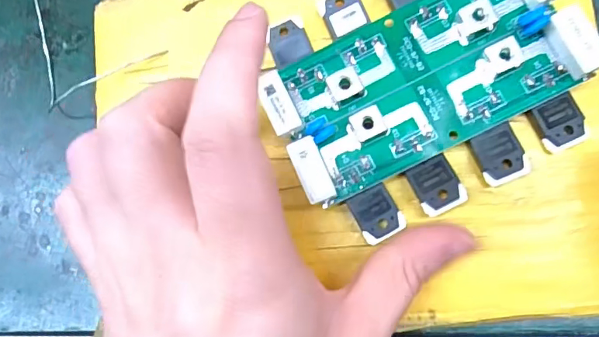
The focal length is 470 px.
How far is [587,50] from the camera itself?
0.154 meters

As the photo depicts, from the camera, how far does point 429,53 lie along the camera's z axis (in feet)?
0.557

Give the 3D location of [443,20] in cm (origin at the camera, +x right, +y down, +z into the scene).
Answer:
(5.2, -5.3, 17.1)

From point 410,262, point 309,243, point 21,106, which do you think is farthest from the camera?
point 21,106

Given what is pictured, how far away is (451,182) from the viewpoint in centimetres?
16.4

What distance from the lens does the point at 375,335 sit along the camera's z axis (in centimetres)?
14.5

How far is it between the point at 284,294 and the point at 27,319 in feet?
0.455

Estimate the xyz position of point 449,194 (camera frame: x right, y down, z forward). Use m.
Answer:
(0.052, 0.009, 0.164)

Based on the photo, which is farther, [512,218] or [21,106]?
[21,106]

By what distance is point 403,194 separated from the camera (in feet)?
0.570

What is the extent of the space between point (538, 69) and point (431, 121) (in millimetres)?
41

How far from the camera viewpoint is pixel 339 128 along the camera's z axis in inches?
6.74

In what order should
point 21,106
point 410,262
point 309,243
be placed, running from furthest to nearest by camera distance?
point 21,106 → point 309,243 → point 410,262

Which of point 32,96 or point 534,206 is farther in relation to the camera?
point 32,96

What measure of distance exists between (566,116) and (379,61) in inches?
2.65

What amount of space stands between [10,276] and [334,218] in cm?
14.1

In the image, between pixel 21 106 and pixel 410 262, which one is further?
pixel 21 106

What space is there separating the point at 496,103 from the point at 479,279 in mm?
62

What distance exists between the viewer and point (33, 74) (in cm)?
21.4

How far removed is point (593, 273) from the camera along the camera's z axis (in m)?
0.165

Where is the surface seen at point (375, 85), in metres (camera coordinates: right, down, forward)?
(0.027, -0.030, 0.171)

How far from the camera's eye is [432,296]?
0.553 feet
